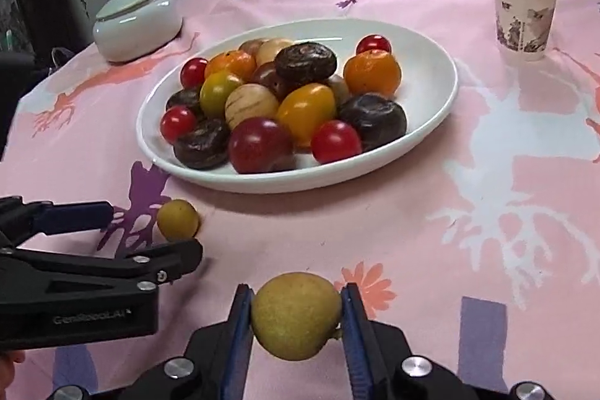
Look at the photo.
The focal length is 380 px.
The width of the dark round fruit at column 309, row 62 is 1.6 inches.
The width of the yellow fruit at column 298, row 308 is 1.0 inches.
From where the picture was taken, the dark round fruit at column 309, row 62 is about 9.6 inches away.
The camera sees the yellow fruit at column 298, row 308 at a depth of 4.1 inches.
